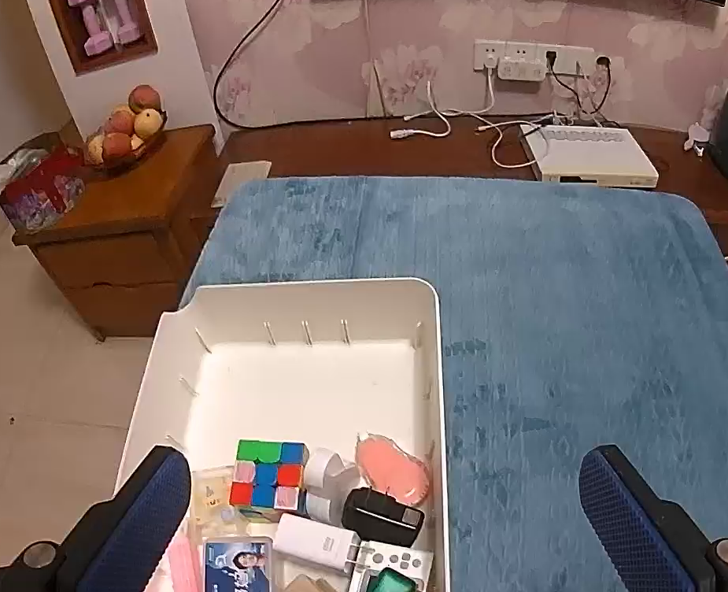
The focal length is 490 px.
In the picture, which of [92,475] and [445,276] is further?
[92,475]

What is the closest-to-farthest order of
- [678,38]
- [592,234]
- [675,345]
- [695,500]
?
[695,500], [675,345], [592,234], [678,38]

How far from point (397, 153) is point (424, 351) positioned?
2.903ft

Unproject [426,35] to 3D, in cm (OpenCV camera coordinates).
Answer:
(15.9, -68.8, 113.4)

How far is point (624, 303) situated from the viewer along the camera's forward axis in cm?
47.7

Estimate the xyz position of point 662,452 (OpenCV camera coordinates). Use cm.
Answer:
(27.2, 14.1, 36.5)

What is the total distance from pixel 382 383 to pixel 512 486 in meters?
0.15

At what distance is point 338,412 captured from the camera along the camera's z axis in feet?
1.42

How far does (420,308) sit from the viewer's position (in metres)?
0.43

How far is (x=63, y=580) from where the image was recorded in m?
0.06

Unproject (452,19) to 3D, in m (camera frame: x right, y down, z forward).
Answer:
(0.221, -0.719, 1.093)

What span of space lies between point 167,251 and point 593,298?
3.076 ft

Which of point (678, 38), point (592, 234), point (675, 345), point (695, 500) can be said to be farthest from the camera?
point (678, 38)

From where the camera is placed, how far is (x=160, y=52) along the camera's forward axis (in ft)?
3.59

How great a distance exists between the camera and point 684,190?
1056mm

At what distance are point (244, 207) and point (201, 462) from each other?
1.174 ft

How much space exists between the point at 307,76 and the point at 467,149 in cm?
49.0

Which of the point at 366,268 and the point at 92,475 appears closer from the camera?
the point at 366,268

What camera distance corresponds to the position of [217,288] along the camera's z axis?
1.415 feet

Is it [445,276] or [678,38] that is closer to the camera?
[445,276]

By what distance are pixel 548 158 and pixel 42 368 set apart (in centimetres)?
179.4

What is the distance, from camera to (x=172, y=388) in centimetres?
41.3

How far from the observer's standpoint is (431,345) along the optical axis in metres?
0.40
